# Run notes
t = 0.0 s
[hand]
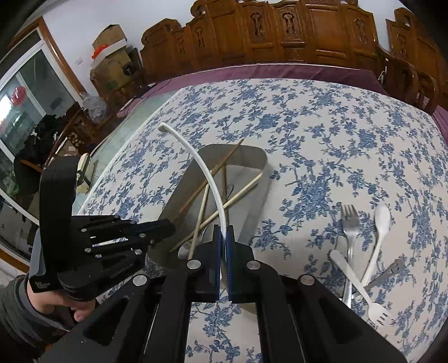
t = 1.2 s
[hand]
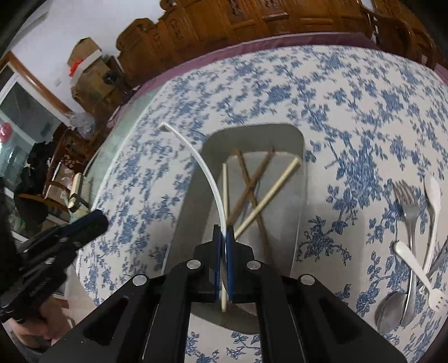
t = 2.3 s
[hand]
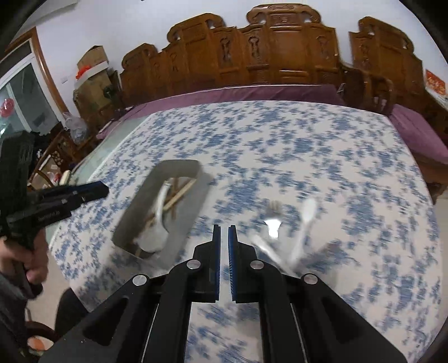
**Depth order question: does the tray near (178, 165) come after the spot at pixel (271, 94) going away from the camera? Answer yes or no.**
no

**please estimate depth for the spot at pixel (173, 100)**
1.243 metres

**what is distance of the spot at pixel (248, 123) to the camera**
0.485 metres

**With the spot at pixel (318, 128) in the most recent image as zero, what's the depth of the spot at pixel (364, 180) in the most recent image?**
-0.138 metres

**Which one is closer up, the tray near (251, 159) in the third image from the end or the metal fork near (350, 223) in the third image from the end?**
the metal fork

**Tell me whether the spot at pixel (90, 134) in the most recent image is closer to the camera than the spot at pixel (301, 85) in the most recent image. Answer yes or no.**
no

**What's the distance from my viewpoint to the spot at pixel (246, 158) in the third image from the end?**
0.285 metres

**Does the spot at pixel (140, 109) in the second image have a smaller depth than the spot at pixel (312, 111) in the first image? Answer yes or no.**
no

